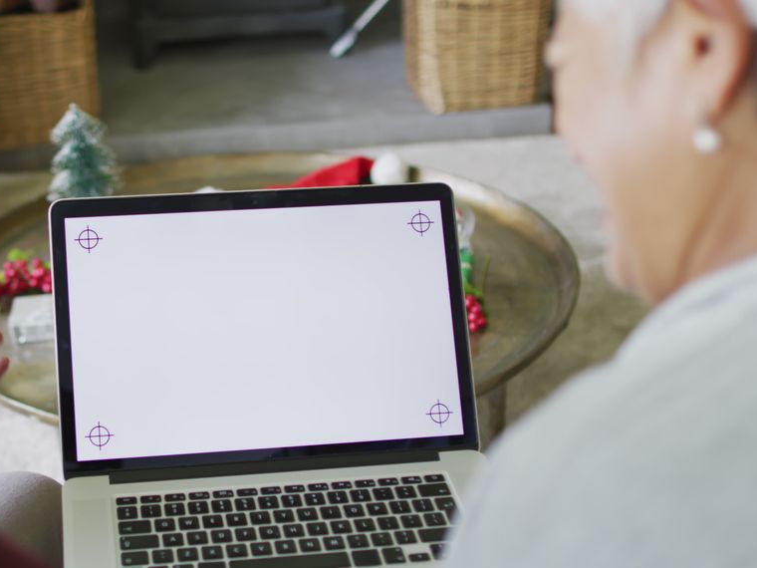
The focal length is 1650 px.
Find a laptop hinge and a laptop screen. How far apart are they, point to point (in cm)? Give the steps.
Laptop hinge: pixel (271, 467), depth ≈ 141.5 cm
Laptop screen: pixel (260, 329), depth ≈ 143.5 cm
Offset in the image plane ≈ 11.7 cm
Depth offset = 143.5 − 141.5 = 2.0 cm
Distance = √(offset in the image plane² + depth offset²) = √(11.7² + 2.0²) = 11.9 cm
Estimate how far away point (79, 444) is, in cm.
141.0
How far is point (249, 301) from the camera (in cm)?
143.8
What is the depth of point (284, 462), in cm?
141.6
